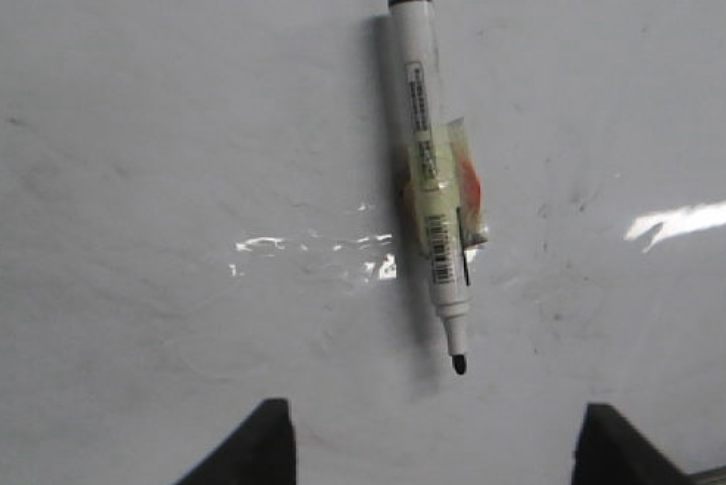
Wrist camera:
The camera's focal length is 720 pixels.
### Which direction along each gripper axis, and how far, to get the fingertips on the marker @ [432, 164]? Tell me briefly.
Head 1 mm left, 12 mm up and 141 mm forward.

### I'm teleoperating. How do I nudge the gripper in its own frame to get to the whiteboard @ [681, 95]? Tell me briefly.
Travel 99 mm right, 26 mm up and 195 mm forward.

